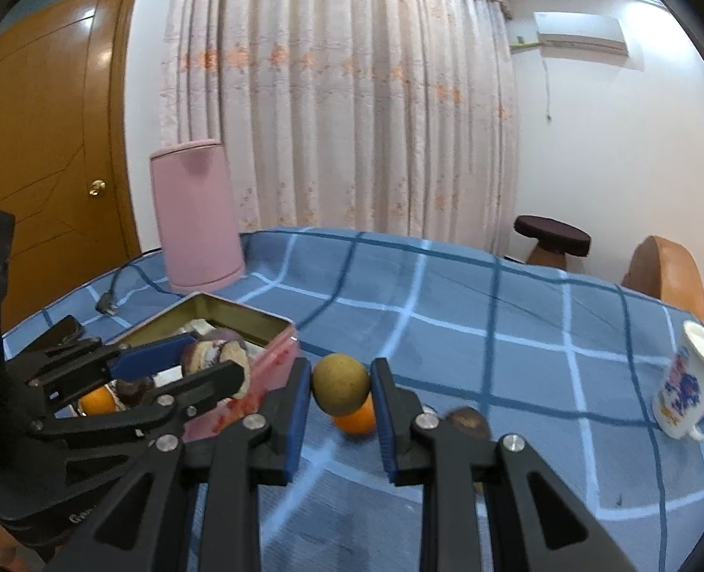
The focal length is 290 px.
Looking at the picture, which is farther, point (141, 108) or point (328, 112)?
point (328, 112)

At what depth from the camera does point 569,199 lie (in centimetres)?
181.3

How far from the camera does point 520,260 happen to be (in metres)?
2.322

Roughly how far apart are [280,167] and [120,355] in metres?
1.052

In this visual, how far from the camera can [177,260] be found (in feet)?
1.258

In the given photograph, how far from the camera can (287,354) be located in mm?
239

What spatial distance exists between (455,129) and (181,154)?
1719mm

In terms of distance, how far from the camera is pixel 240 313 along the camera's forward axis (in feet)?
0.933

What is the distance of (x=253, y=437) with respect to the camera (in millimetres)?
69

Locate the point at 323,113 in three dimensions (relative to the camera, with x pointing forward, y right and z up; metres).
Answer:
(1.103, -0.115, 0.752)

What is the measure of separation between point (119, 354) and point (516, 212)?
271.3 cm

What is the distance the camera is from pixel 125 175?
77.9 centimetres

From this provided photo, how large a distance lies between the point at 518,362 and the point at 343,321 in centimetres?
20.5

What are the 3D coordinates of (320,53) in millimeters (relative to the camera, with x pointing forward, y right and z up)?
(961, -120, 1017)

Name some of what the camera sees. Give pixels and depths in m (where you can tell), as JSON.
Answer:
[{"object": "dark fruit", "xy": [465, 417], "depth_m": 0.181}, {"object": "white printed mug", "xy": [690, 382]}, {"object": "yellow-brown round fruit", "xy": [341, 383], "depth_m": 0.108}, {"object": "orange", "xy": [356, 417]}]

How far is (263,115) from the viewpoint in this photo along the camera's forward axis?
0.947 metres

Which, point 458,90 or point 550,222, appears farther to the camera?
point 550,222
